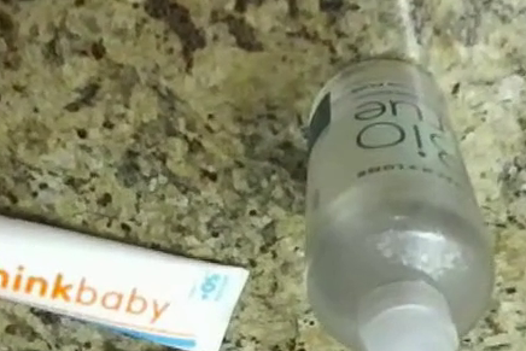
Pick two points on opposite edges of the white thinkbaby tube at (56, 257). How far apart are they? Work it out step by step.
Physical size ≈ 3.7 cm
Edge pixels: (43, 308), (64, 230)
Apparent size = sqrt((64 - 43)^2 + (308 - 230)^2) = 81 px
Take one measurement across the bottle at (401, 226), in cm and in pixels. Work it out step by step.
Physical size ≈ 5.3 cm
Edge pixels: (306, 227), (483, 226)
Apparent size = sqrt((483 - 306)^2 + (227 - 226)^2) = 177 px
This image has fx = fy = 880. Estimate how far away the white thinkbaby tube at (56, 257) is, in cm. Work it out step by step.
Distance from the camera = focal length * physical size / apparent size = 880 * 3.7 / 81 = 40.2 cm
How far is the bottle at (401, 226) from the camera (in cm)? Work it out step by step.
Distance from the camera = focal length * physical size / apparent size = 880 * 5.3 / 177 = 26.4 cm
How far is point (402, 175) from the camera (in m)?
0.27
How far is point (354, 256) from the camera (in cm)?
25.7
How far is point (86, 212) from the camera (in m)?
0.40
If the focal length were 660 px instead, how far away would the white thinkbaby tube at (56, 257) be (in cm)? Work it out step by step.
Distance from the camera = focal length * physical size / apparent size = 660 * 3.7 / 81 = 30.1 cm
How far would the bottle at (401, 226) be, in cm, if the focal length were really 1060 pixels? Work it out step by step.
Distance from the camera = focal length * physical size / apparent size = 1060 * 5.3 / 177 = 31.7 cm
